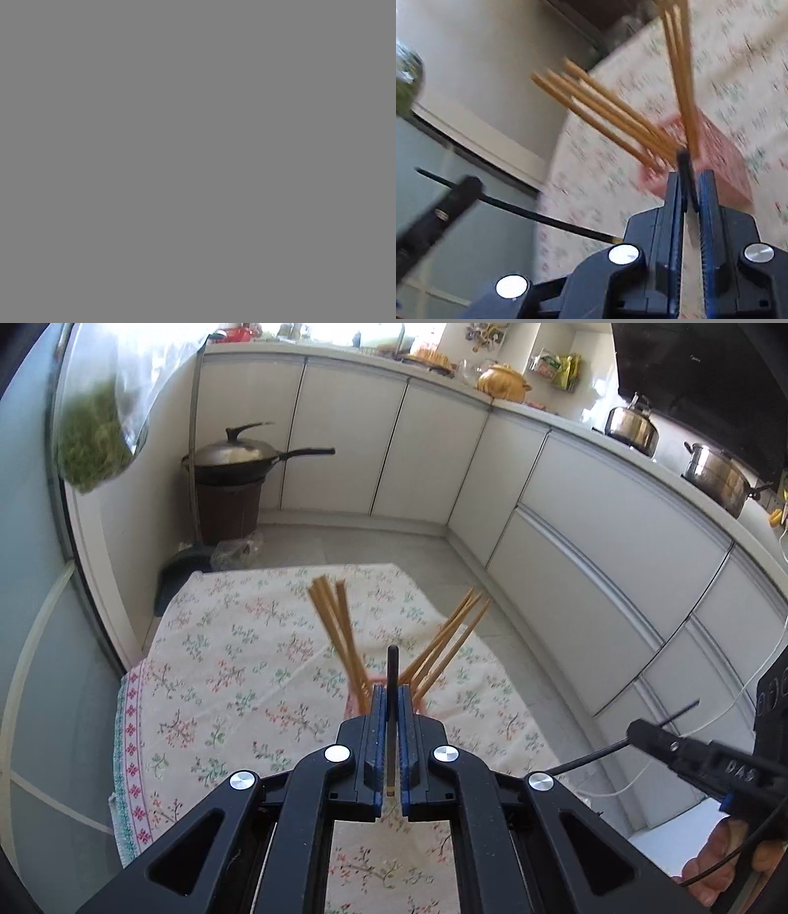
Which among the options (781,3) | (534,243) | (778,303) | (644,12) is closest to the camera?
(778,303)

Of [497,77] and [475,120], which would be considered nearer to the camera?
[475,120]

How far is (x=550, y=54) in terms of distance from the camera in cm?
113.8

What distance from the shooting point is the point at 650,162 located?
359 millimetres

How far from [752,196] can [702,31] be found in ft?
0.984

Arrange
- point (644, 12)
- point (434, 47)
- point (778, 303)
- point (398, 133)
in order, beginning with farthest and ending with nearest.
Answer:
point (644, 12) > point (434, 47) > point (398, 133) > point (778, 303)

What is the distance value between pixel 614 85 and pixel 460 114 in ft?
0.964

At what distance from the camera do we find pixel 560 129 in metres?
1.036

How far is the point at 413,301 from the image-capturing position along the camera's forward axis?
43.8 cm

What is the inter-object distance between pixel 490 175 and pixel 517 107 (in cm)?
31.5

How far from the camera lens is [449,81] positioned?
780 millimetres

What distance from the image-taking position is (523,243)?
25.54 inches

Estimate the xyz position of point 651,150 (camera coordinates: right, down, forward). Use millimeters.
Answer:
(60, -9, 361)

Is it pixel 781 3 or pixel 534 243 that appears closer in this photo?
pixel 781 3

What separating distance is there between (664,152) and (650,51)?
0.308m

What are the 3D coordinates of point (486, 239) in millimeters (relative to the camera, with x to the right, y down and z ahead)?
(-185, 138, 592)

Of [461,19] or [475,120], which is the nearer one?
[475,120]

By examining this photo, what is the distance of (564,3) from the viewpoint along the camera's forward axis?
108.5 cm

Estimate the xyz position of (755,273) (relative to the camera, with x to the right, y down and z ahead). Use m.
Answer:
(0.034, 0.027, 0.072)

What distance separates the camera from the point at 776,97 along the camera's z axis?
38.1 centimetres

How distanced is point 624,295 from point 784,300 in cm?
3.5

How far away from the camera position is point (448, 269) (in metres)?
0.508

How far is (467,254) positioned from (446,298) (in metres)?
0.089
